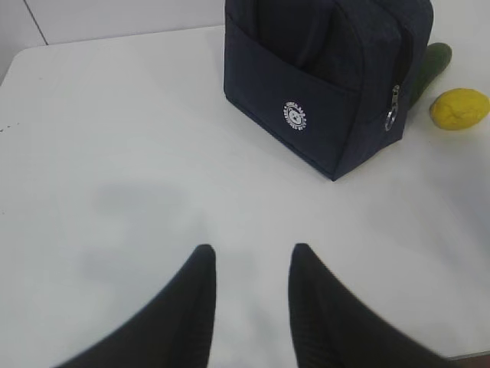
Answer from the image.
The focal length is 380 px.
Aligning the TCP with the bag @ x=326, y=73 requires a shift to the right.
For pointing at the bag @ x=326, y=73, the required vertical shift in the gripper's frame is up.
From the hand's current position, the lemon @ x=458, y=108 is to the right.
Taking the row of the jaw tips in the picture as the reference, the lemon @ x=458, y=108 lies above it.
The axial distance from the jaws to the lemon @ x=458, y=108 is 0.355 meters.
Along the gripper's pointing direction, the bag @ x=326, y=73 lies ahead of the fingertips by 0.274 meters.
